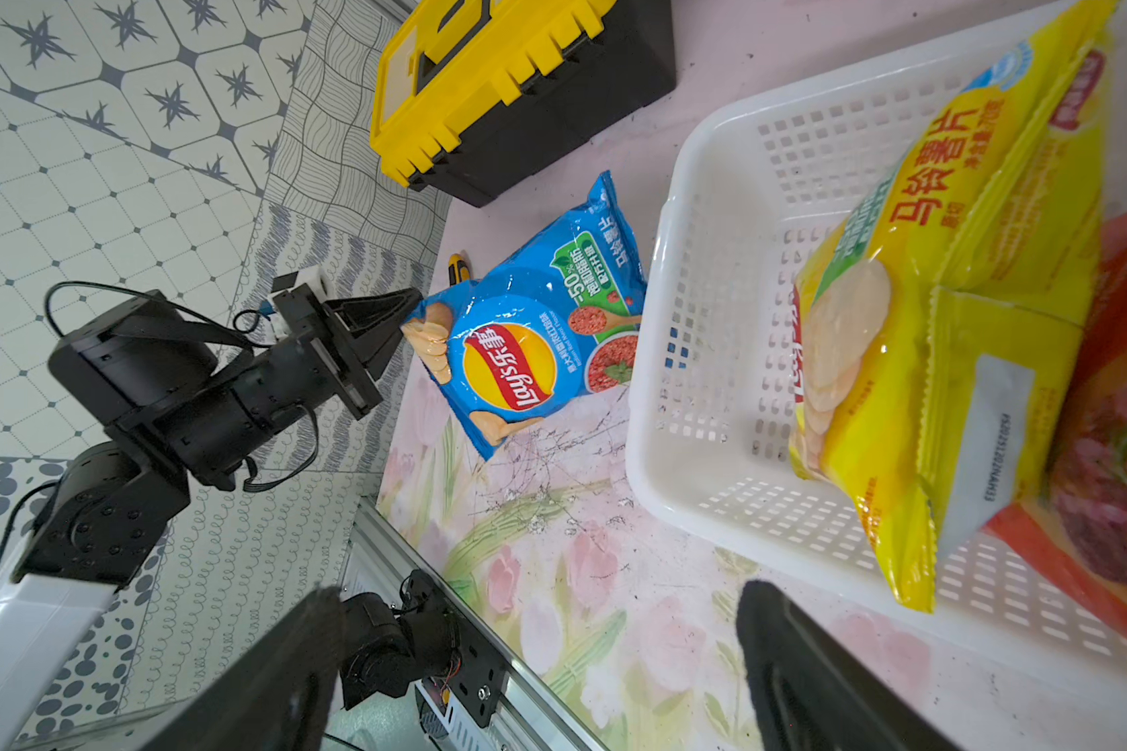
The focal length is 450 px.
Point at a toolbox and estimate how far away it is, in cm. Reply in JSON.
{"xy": [530, 51], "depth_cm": 41.0}
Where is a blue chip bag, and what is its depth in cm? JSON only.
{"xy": [521, 339], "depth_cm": 36.8}
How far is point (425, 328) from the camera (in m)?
0.382
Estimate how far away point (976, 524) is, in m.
0.142
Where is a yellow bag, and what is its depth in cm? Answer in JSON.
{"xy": [942, 295], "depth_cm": 14.4}
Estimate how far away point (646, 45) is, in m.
0.421
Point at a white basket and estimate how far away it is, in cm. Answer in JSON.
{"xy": [777, 166], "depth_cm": 33.2}
